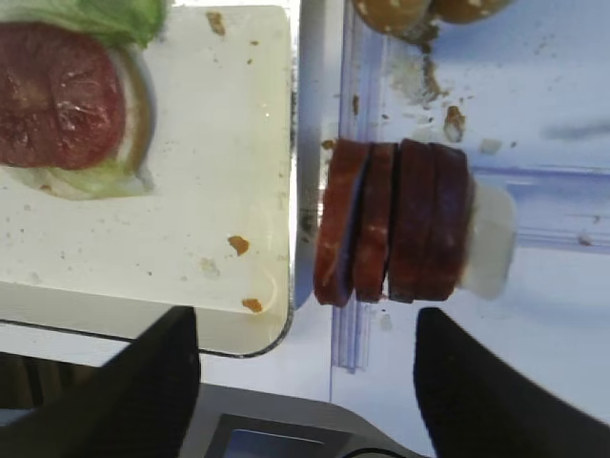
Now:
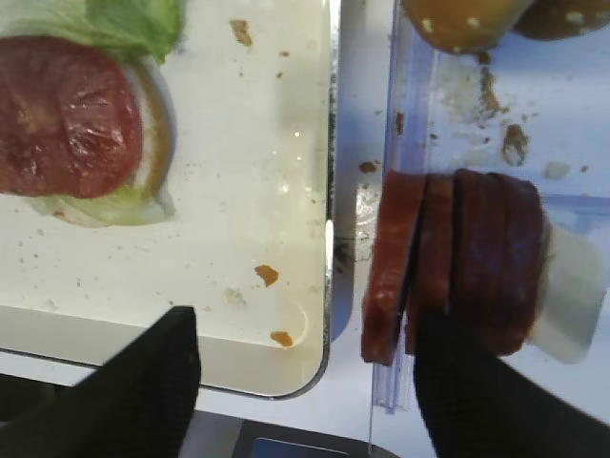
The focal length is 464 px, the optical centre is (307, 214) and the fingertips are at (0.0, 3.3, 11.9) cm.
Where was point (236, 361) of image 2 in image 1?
[210, 325]
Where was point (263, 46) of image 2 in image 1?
[235, 35]
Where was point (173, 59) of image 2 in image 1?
[155, 46]
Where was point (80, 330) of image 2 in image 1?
[63, 301]
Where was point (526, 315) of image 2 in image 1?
[455, 259]
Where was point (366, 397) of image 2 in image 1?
[325, 358]
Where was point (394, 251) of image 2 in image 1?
[340, 200]
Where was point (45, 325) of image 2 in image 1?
[30, 298]
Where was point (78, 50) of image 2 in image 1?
[69, 35]
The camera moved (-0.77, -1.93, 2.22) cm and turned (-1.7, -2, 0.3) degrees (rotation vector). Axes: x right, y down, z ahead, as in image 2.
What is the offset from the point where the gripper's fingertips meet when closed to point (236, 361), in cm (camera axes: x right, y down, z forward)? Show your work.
In image 1: (210, 325)
Lens distortion: small
Corrected for the turn = (210, 325) rotated by (1.7, 2, -0.3) degrees = (228, 310)
Disparity in y = 310 - 361 = -51 px
Pixels from centre = 310 - 214 = 96 px
Depth = (focal length * move down - pixels from centre * move ahead) / disparity = (464 * (-1.93) - 96 * 2.22) / (-51) = (-895.52 - 213.12) / (-51) = -1108.64 / (-51) = 21.7 cm
Right of the camera = (x - centre x) * depth / focal length = (236 - 307) * 21.7 / 464 = -3.3 cm
Down from the camera = (y - centre y) * depth / focal length = (361 - 214) * 21.7 / 464 = 6.9 cm
Offset = (right, down, depth) - fingertips = (-3.3, 6.9, 21.7) - (0.0, 3.3, 11.9) = (-3.3, 3.6, 9.8) cm
Between the fingers? no
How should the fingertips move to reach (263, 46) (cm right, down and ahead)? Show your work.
In image 1: (235, 35)
Lens distortion: small
Corrected for the turn = (235, 35) rotated by (1.7, 2, -0.3) degrees = (250, 20)
Disparity in y = 20 - 46 = -26 px
Pixels from centre = 20 - 214 = -194 px
Depth = (focal length * move down - pixels from centre * move ahead) / disparity = (464 * (-1.93) - (-194) * 2.22) / (-26) = (-895.52 - (-430.68)) / (-26) = -464.84 / (-26) = 17.9 cm
Right of the camera = (x - centre x) * depth / focal length = (263 - 307) * 17.9 / 464 = -1.7 cm
Down from the camera = (y - centre y) * depth / focal length = (46 - 214) * 17.9 / 464 = -6.5 cm
Offset = (right, down, depth) - fingertips = (-1.7, -6.5, 17.9) - (0.0, 3.3, 11.9) = (-1.7, -9.8, 6.0) cm
Between the fingers? no
